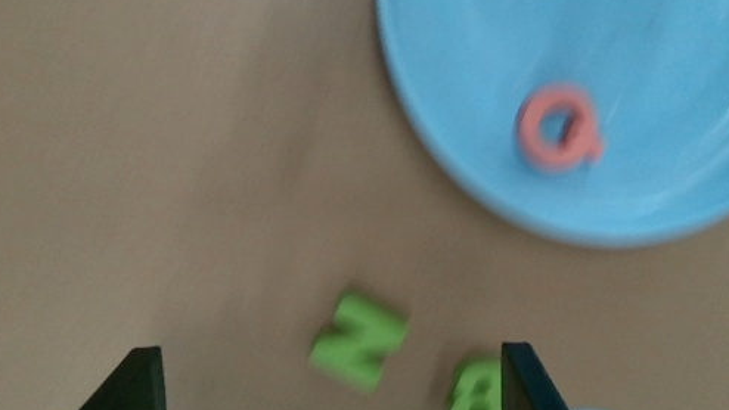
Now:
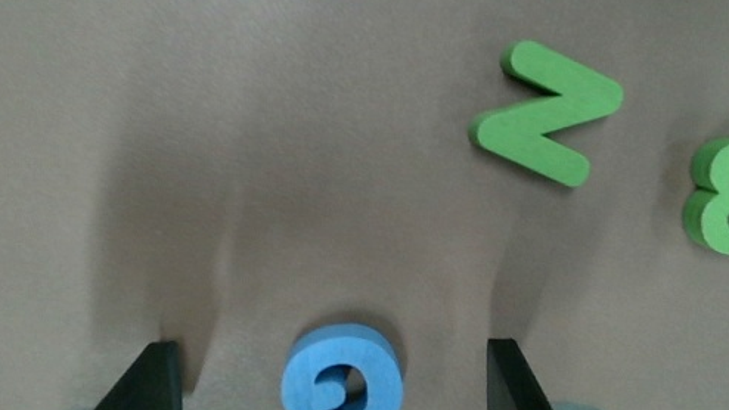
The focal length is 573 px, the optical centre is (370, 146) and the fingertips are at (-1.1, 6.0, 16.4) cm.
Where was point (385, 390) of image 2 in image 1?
out of view
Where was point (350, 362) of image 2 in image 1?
out of view
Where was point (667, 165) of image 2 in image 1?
[434, 377]
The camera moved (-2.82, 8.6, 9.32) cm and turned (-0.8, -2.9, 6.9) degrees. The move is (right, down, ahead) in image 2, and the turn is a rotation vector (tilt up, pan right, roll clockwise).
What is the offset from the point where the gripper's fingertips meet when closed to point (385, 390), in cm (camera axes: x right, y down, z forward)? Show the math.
Same point in image 1: out of view, so can't triangulate
Depth ≈ 14.7 cm
Right of the camera = (x - centre x) × depth / focal length = (385 - 370) × 14.7 / 573 = 0.4 cm
Down from the camera = (y - centre y) × depth / focal length = (390 - 146) × 14.7 / 573 = 6.3 cm
From the fingertips = (right, down, depth) - fingertips = (0.4, 6.3, 14.7) - (-1.1, 6.0, 16.4) = (1.5, 0.3, -1.7) cm
Would closing now pinch that exact spot? yes
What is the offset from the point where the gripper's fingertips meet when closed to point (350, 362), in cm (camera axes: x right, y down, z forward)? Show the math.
Same point in image 1: out of view, so can't triangulate
Depth ≈ 14.6 cm
Right of the camera = (x - centre x) × depth / focal length = (350 - 370) × 14.6 / 573 = -0.5 cm
Down from the camera = (y - centre y) × depth / focal length = (362 - 146) × 14.6 / 573 = 5.5 cm
From the fingertips = (right, down, depth) - fingertips = (-0.5, 5.5, 14.6) - (-1.1, 6.0, 16.4) = (0.6, -0.5, -1.8) cm
Would closing now pinch that exact spot? yes
